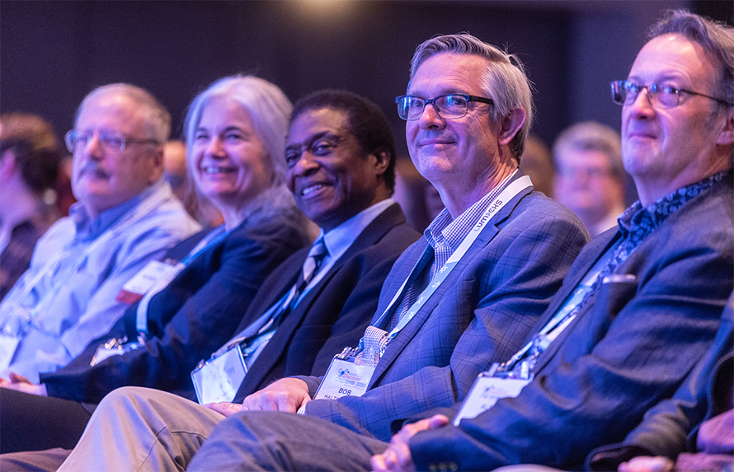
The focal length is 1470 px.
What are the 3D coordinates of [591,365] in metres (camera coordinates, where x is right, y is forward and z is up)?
(0.43, 2.78, -0.25)

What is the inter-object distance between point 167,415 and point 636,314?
1.35 meters

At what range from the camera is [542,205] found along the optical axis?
3859mm

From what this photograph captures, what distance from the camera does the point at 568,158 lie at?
353 inches

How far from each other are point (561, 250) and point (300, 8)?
9.73 metres

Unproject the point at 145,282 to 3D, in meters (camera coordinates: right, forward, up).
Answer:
(-0.99, 6.54, -0.21)

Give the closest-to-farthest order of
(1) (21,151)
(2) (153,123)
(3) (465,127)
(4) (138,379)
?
(3) (465,127) → (4) (138,379) → (2) (153,123) → (1) (21,151)

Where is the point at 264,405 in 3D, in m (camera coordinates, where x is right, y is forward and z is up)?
(-0.29, 4.10, -0.48)

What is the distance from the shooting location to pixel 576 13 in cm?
1335

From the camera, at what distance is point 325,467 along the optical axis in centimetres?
300

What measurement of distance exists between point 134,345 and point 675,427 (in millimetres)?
3698

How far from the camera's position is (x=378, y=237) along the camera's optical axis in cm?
513

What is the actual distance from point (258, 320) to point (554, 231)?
6.29 ft

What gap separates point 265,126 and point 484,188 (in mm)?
2433

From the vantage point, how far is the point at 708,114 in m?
3.19

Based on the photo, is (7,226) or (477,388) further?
(7,226)

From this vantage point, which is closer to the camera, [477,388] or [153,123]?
[477,388]

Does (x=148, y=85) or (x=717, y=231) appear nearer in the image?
(x=717, y=231)

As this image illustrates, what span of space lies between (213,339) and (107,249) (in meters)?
1.69

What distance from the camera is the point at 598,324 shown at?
2943 millimetres

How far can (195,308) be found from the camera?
225 inches

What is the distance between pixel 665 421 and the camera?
8.76ft

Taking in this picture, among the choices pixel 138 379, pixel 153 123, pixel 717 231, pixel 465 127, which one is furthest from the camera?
pixel 153 123
